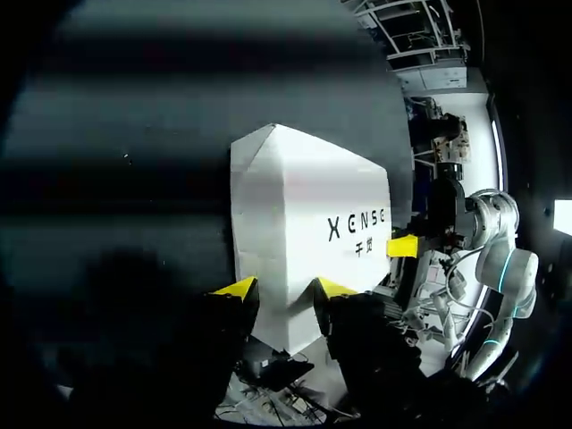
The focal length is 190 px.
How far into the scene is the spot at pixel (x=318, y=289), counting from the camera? 0.099 m.
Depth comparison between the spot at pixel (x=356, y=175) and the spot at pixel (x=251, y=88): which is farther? The spot at pixel (x=356, y=175).
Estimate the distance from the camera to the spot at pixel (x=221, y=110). 0.113 m.
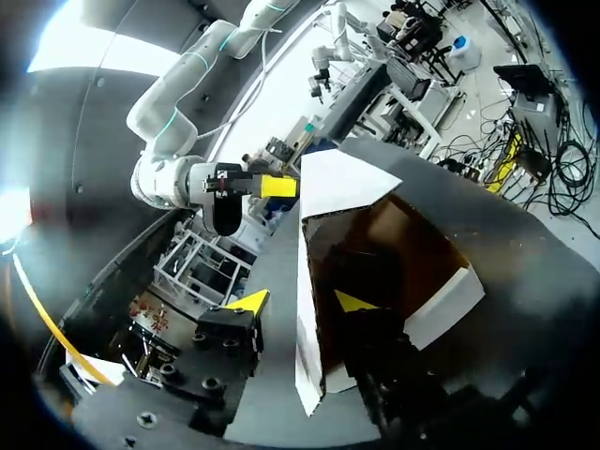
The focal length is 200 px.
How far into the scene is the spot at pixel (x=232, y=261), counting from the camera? 3.681 m.
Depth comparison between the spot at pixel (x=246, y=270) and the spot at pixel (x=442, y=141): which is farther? The spot at pixel (x=246, y=270).
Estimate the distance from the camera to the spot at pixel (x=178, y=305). 2.723 m.
